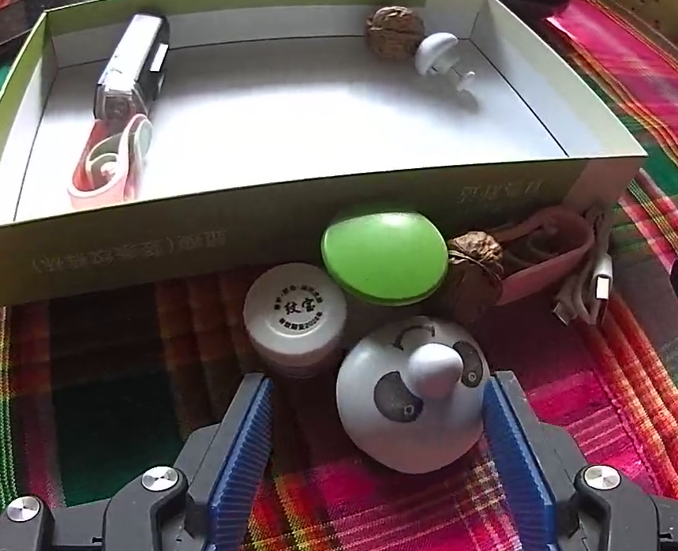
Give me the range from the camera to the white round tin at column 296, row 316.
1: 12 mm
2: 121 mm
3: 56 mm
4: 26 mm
2
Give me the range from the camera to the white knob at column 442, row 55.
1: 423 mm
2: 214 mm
2
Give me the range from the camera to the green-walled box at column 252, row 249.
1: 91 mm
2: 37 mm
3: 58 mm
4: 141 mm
4
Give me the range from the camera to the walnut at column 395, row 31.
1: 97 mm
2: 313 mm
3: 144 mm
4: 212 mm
4
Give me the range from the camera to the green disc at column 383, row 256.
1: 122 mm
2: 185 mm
1
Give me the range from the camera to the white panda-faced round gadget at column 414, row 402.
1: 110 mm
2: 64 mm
1
